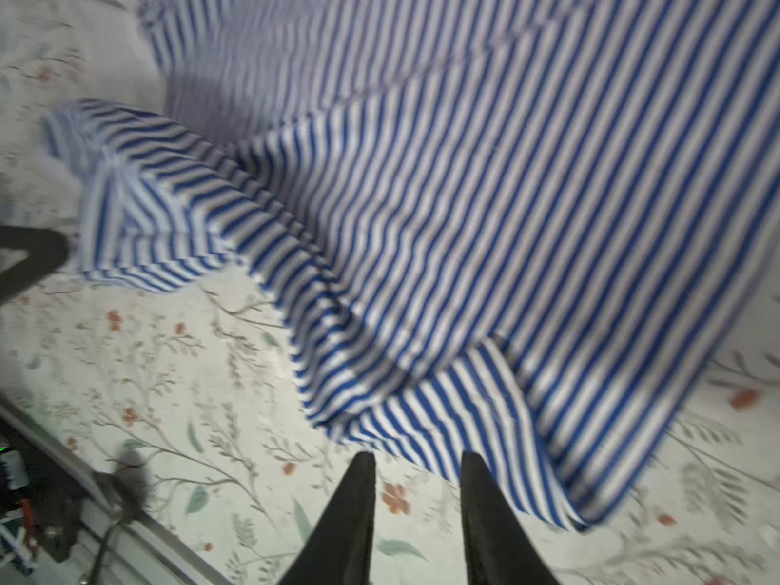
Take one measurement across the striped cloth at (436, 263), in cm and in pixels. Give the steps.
Physical size: about 34.6 cm
Edges: (80, 263), (763, 263)
Size in pixels = 763 - 80 = 683 px
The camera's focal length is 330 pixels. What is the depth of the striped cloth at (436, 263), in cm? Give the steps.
Distance from the camera = focal length * physical size / size in pixels = 330 * 34.6 / 683 = 16.7 cm
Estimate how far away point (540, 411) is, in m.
0.166
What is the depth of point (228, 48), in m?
0.232
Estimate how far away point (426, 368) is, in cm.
18.5
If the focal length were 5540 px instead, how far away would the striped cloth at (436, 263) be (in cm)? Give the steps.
Distance from the camera = focal length * physical size / size in pixels = 5540 * 34.6 / 683 = 280.7 cm
